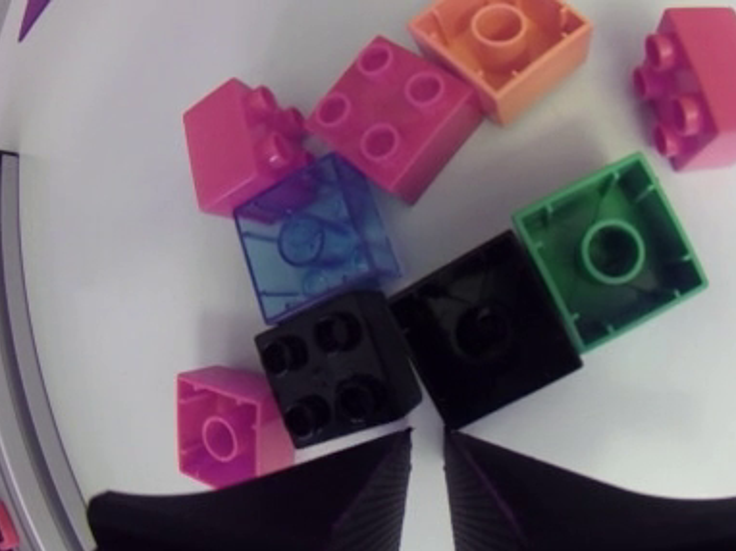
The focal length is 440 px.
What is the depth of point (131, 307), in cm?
14.1
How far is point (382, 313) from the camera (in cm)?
10.1
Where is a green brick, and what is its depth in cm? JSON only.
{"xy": [609, 251], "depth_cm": 9.2}
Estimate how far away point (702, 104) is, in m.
0.07
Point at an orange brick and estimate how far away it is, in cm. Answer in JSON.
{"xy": [498, 35], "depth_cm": 9.0}
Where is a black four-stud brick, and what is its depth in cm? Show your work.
Location: (334, 367)
Edge pixels: (313, 303), (364, 430)
Apparent size = √((364 − 313)² + (430 − 303)²) = 137 px
True size ≈ 3.1 cm
Distance = focal length × true size ÷ apparent size = 440 × 3.1 ÷ 137 = 10.0 cm
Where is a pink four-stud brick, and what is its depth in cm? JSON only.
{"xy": [394, 116], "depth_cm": 9.2}
